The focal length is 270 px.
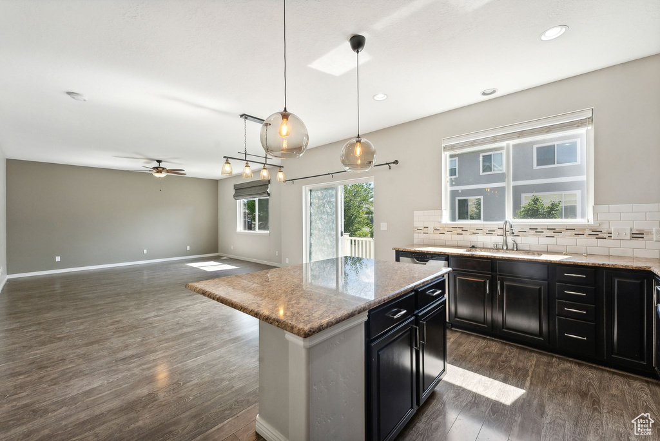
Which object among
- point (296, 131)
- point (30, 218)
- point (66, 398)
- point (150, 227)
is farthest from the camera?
point (150, 227)

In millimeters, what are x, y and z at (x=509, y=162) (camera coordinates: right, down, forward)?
(2218, -721, 3348)

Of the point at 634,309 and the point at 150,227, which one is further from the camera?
the point at 150,227

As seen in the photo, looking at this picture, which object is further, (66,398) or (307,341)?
(66,398)

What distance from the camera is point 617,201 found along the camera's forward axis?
2.62 m

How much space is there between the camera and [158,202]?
8.25 meters

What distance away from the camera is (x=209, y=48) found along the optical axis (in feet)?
7.55

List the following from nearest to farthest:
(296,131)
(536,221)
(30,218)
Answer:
(296,131) < (536,221) < (30,218)

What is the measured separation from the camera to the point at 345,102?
343 centimetres

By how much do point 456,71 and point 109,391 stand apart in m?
4.13

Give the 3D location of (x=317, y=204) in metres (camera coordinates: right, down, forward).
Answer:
(-0.27, -0.35, 5.74)

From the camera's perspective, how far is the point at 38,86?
2.84 metres

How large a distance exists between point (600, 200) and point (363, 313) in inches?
118

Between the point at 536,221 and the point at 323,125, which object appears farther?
the point at 323,125

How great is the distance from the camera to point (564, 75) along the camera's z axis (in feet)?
9.18

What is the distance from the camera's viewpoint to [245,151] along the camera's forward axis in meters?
5.34

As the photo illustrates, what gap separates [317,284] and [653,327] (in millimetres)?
2648

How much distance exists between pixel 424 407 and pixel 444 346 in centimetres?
44

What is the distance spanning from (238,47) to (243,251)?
685cm

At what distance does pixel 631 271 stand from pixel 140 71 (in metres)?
4.66

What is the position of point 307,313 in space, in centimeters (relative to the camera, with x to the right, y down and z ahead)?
(-9, 39, 112)

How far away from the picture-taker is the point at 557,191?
119 inches

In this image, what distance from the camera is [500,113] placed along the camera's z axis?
10.9 feet
